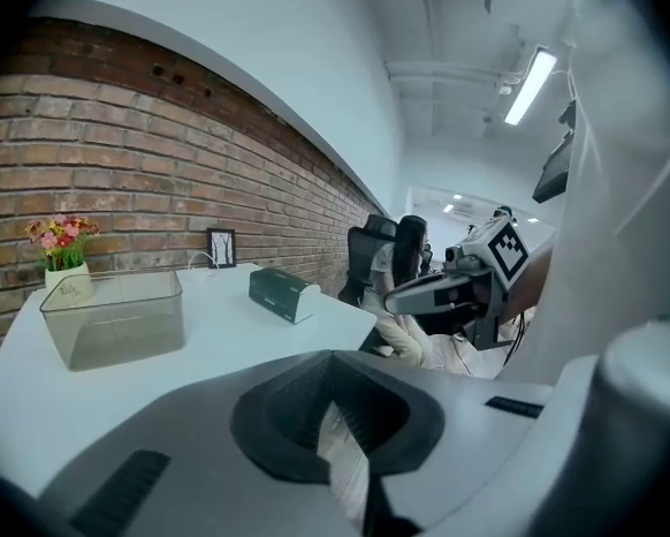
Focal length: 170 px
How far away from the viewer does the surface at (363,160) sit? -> 1280 millimetres.
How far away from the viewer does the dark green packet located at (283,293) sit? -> 363 millimetres.
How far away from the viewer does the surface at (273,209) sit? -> 813 millimetres.
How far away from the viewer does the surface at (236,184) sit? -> 597 millimetres.
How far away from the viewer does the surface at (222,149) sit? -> 493 millimetres.
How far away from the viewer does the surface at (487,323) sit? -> 168 millimetres.
